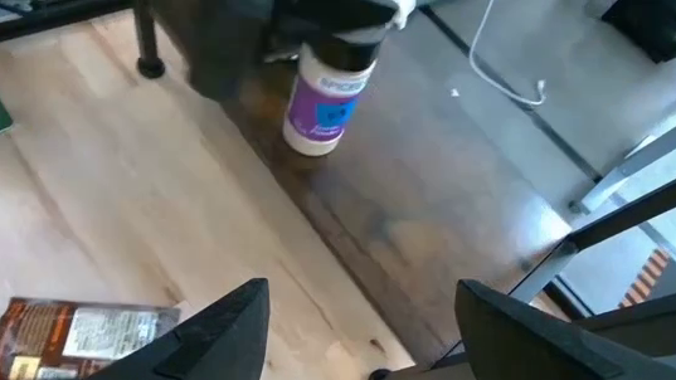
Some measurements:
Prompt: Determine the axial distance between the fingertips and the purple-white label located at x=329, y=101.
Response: approximately 184 millimetres

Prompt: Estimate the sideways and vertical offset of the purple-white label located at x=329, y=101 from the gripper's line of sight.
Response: left: 8 millimetres, up: 39 millimetres

